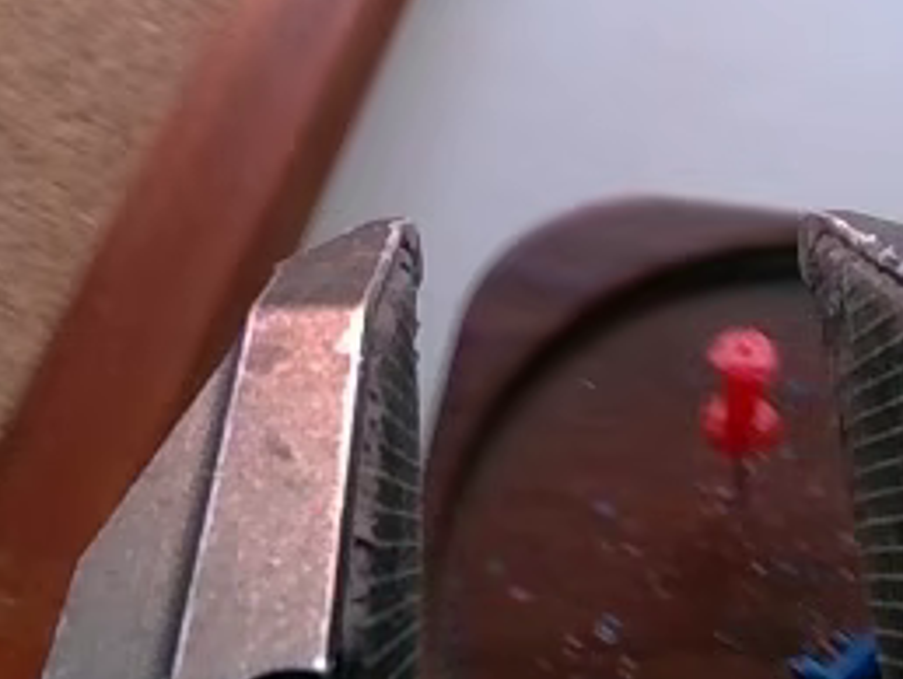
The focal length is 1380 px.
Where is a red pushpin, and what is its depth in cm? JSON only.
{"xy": [736, 418], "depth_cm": 14.8}
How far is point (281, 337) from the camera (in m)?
0.077
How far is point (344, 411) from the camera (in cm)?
7.2
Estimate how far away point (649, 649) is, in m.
0.137
